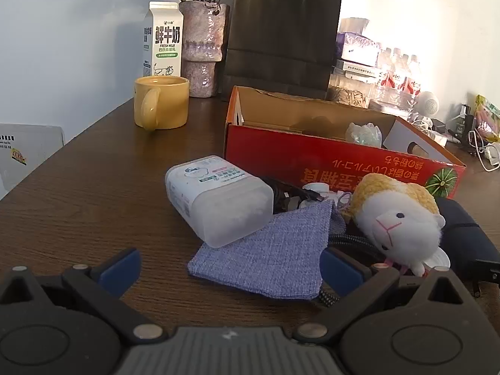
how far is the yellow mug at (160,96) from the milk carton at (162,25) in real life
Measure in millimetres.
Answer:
238 mm.
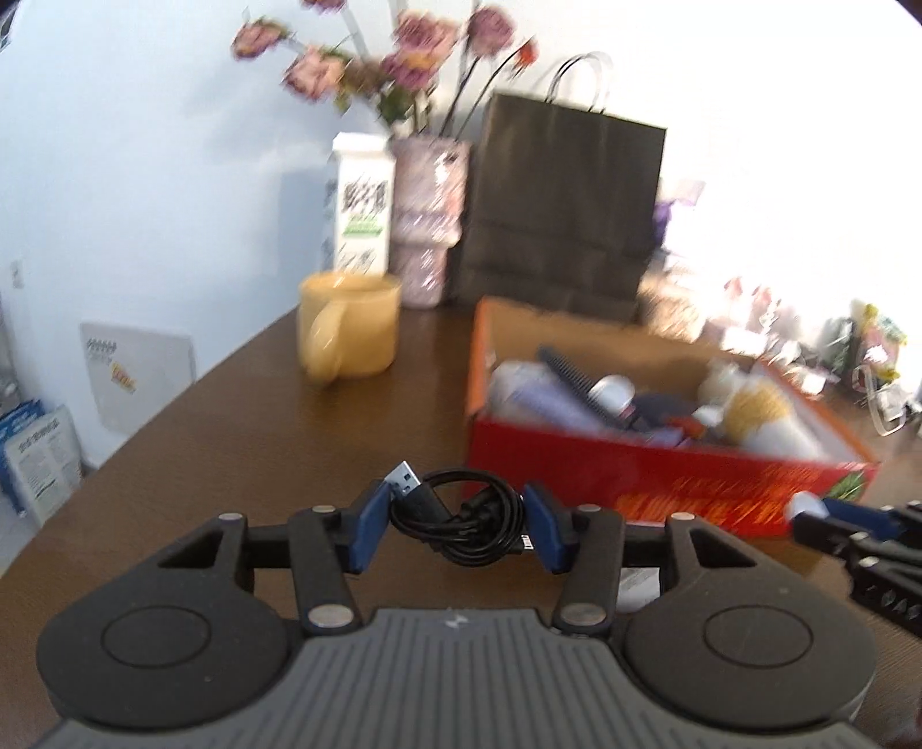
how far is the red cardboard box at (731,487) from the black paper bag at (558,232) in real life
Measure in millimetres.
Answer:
429 mm.
